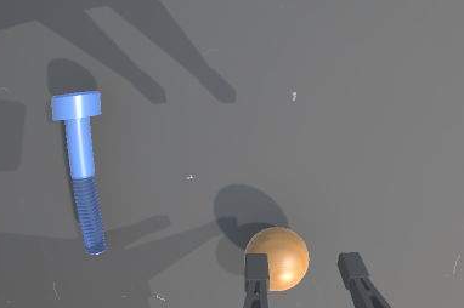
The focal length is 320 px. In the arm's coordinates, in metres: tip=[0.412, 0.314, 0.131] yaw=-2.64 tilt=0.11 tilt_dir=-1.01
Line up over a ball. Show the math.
Ball: pixel (281, 256)
Spot straight below the gripper: (284, 198)
Gap right in the image ≈ -0.005 m
Gap up in the image ≈ -0.021 m
Image right, in the arm's axes = (cos(yaw), sin(yaw)) = (cos(-2.64), sin(-2.64)) = (-0.877, -0.481)
Image up, in the arm's axes = (-sin(yaw), cos(yaw)) = (0.481, -0.877)
Move = gap right · image right + gap up · image up = -0.005 · (-0.877, -0.481) + (-0.021) · (0.481, -0.877) = (-0.006, 0.021) m
New position = tip + move = (0.412, 0.314) + (-0.006, 0.021) = (0.406, 0.335) m
Distance to move = √((-0.006)² + 0.021²) = 0.022 m
Lined up to begin with (within 0.02 m)? 0.022 ≥ 0.02, so no
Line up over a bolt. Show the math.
Bolt: pixel (83, 161)
Spot straight below the gripper: (284, 198)
Gap right in the image ≈ -0.122 m
Gap up in the image ≈ 0.028 m
Image right, in the arm's axes = (cos(yaw), sin(yaw)) = (cos(-2.64), sin(-2.64)) = (-0.877, -0.481)
Image up, in the arm's axes = (-sin(yaw), cos(yaw)) = (0.481, -0.877)
Move = gap right · image right + gap up · image up = -0.122 · (-0.877, -0.481) + 0.028 · (0.481, -0.877) = (0.120, 0.034) m
New position = tip + move = (0.412, 0.314) + (0.120, 0.034) = (0.532, 0.348) m
Distance to move = √(0.120² + 0.034²) = 0.125 m
Lined up to begin with (within 0.02 m)? 0.125 ≥ 0.02, so no
